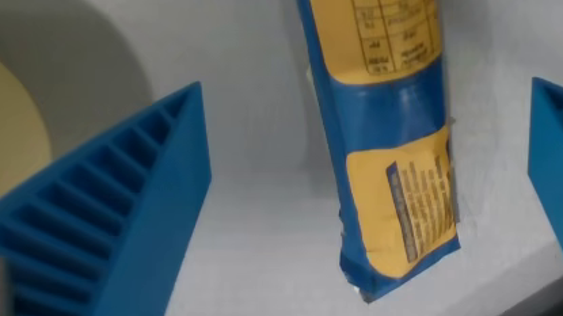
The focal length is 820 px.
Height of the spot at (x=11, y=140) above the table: 0.8 inches
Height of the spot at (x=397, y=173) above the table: 1.1 inches
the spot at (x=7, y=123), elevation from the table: 0.7 inches
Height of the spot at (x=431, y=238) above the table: 1.0 inches
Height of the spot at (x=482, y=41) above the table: 0.0 inches
